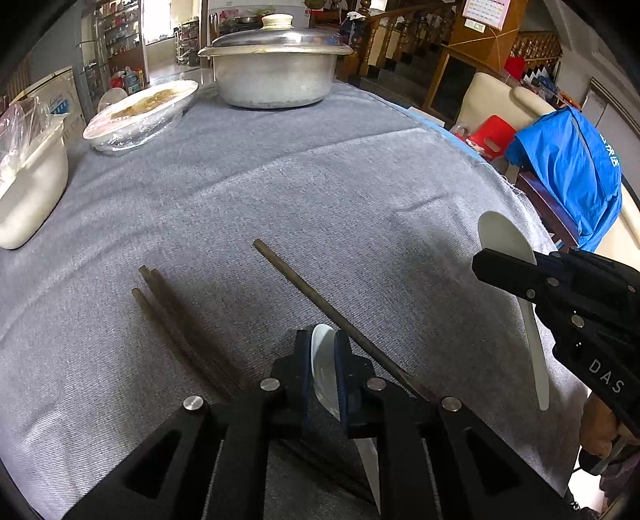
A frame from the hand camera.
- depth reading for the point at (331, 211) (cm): 18.3
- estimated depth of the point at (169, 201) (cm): 16.9
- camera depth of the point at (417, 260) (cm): 17.0
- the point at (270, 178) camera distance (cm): 19.5
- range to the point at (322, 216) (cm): 17.9
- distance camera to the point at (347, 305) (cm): 14.4
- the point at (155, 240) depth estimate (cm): 14.9
